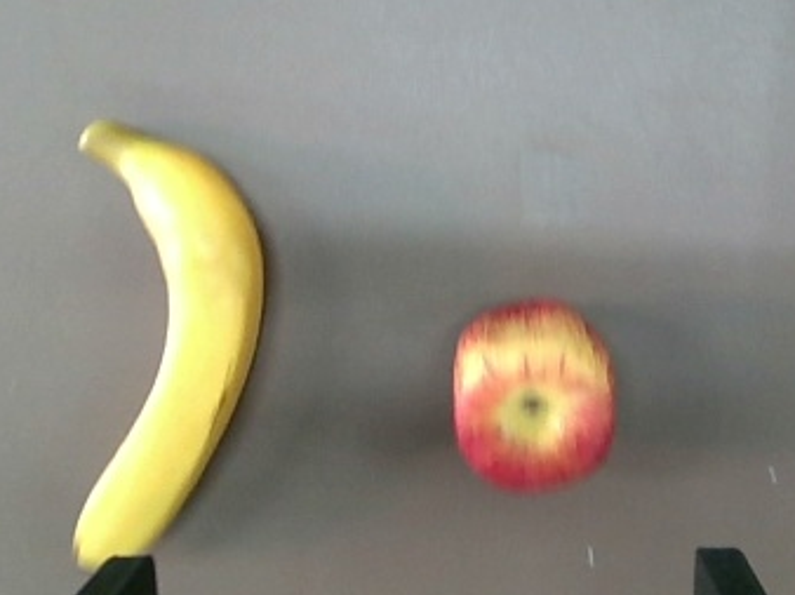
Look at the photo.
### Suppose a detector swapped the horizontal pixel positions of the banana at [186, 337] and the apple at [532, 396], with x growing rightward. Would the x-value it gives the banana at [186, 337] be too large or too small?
too large

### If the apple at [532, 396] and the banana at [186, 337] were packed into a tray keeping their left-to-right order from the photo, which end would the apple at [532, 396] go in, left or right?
right

